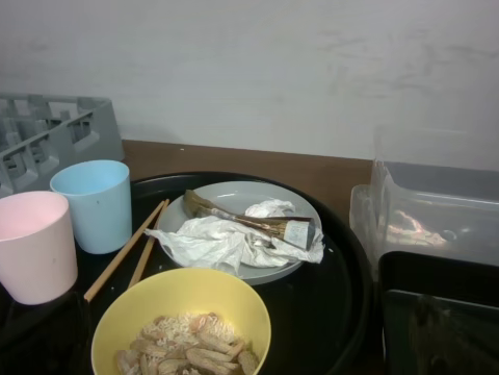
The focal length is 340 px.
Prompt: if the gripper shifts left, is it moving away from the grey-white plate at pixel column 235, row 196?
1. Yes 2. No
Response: 2.

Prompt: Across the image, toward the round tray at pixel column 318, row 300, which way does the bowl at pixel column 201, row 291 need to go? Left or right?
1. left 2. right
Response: 2.

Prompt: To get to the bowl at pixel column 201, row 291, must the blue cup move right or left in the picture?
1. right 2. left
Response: 1.

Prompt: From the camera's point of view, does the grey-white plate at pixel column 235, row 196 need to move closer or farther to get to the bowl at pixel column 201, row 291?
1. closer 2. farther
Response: 1.

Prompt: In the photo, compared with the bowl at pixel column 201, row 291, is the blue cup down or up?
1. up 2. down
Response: 1.

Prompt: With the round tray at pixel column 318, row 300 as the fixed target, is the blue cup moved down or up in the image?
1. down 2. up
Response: 1.

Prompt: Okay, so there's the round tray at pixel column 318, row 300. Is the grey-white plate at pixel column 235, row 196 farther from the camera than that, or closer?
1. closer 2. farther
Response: 2.

